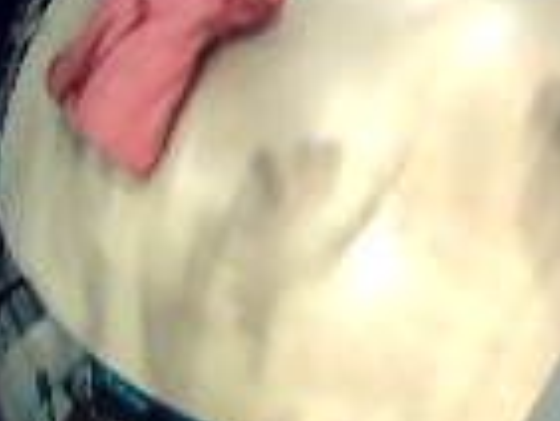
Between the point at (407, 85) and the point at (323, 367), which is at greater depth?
The point at (323, 367)
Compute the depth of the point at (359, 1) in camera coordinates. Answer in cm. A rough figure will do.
32 cm
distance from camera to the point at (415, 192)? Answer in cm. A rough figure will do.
31 cm
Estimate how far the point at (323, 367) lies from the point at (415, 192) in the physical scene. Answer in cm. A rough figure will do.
24 cm
